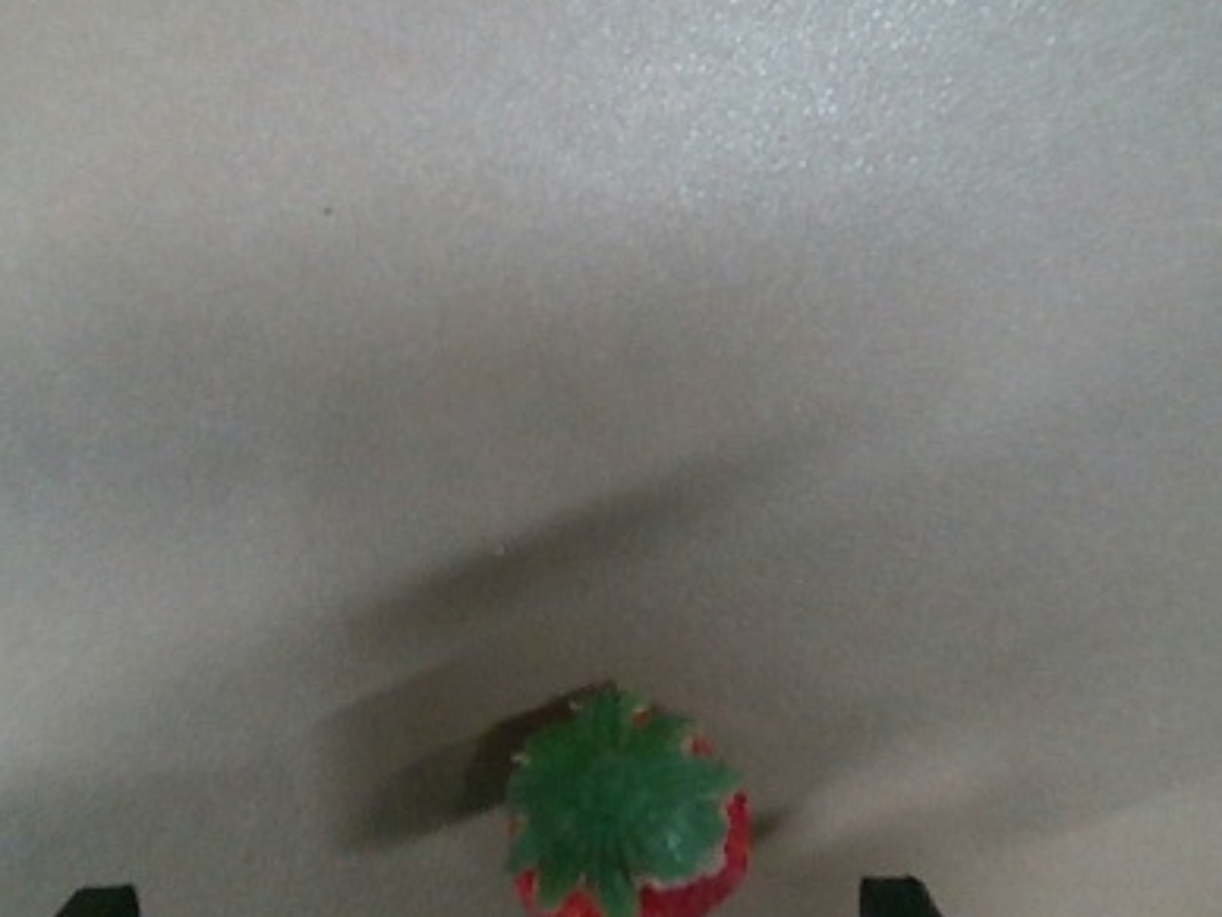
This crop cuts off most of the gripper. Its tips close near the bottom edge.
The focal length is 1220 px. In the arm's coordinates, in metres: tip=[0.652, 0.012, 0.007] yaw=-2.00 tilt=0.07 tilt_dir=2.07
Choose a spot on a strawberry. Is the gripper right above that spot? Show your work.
Strawberry: at (628, 817)
Spot straight below the gripper: (512, 860)
Gap right in the picture ≈ 0.017 m
Gap up in the picture ≈ 0.018 m
Picture right, in the arm's axes = (cos(yaw), sin(yaw)) = (cos(-2.00), sin(-2.00)) = (-0.416, -0.909)
Picture up, in the arm's axes = (-sin(yaw), cos(yaw)) = (0.909, -0.416)
Move = gap right × picture right + gap up × picture up = 0.017 × (-0.416, -0.909) + 0.018 × (0.909, -0.416) = (0.009, -0.023) m
Target = tip + move = (0.652, 0.012) + (0.009, -0.023) = (0.661, -0.011) m
Distance to move = √(0.009² + (-0.023)²) = 0.025 m
Lined up (within 0.02 m)? 0.025 ≥ 0.02, so no
